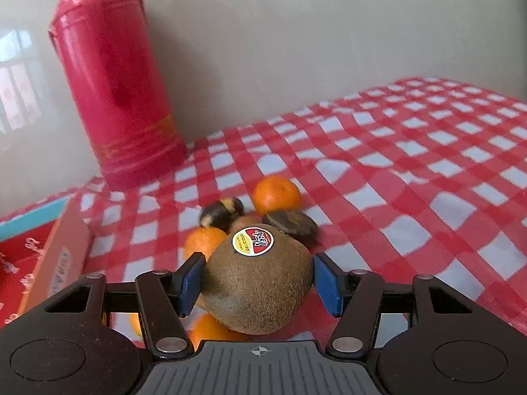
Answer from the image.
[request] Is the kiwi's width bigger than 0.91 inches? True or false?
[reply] True
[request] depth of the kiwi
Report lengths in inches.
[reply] 4.7 inches
